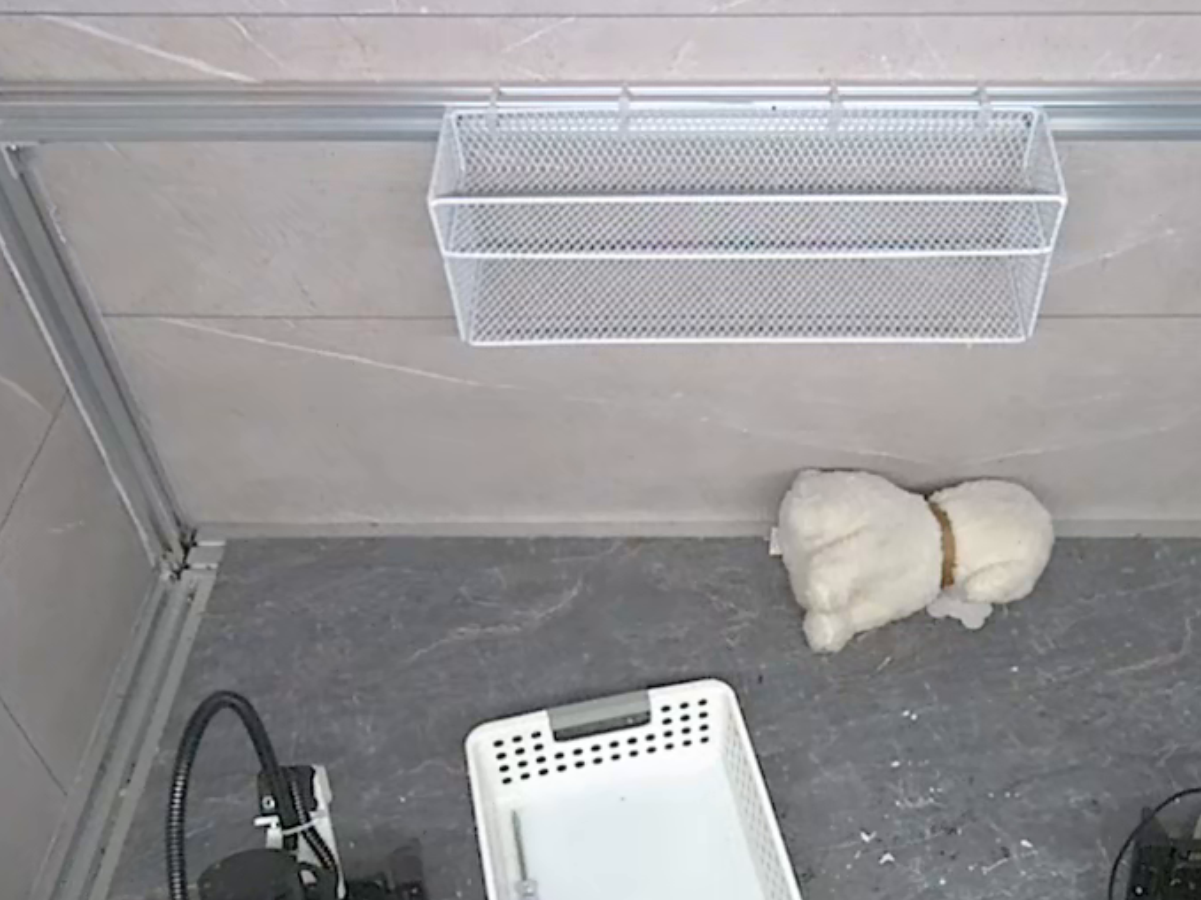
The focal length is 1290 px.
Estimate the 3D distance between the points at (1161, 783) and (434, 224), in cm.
70.8
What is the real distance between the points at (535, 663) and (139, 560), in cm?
42.2
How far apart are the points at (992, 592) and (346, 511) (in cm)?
62.2
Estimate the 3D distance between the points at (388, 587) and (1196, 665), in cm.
73.3
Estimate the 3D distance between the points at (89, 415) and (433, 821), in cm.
47.5
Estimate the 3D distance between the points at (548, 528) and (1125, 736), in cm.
56.9
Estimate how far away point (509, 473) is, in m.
1.226
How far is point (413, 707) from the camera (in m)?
1.110
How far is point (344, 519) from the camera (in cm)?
126.3
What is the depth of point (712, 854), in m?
1.013
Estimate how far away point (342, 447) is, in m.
1.197
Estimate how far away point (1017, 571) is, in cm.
109.9
